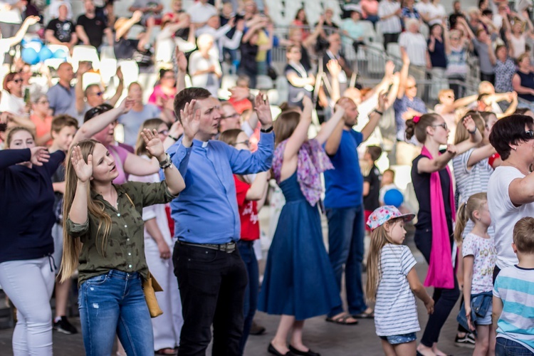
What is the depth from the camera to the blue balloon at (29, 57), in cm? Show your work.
Edge pixels: (21, 56), (38, 56)
Physical span across the view ≈ 25.8 cm
Apparent span = 38 - 21 = 17 px
Focal length ≈ 1520 px
Depth = focal length · physical span / apparent span = 1520 · 25.8 / 17 = 2306.8 cm
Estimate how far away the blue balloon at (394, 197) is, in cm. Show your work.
Edge pixels: (382, 198), (403, 198)
Physical span across the view ≈ 25.8 cm
Apparent span = 403 - 382 = 21 px
Depth = focal length · physical span / apparent span = 1520 · 25.8 / 21 = 1867.4 cm
